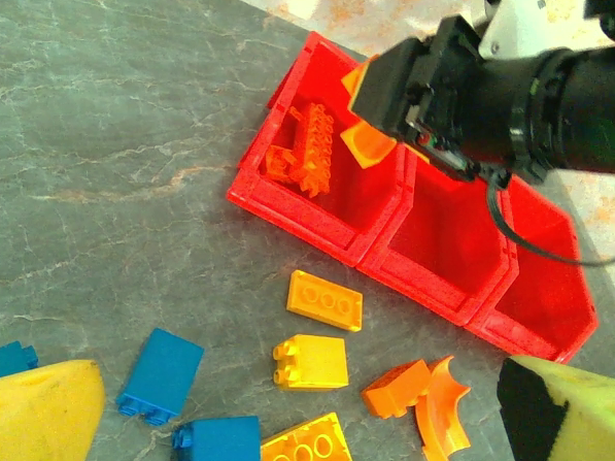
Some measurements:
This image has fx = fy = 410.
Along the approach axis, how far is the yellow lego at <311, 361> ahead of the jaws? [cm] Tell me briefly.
It's 13.5 cm.
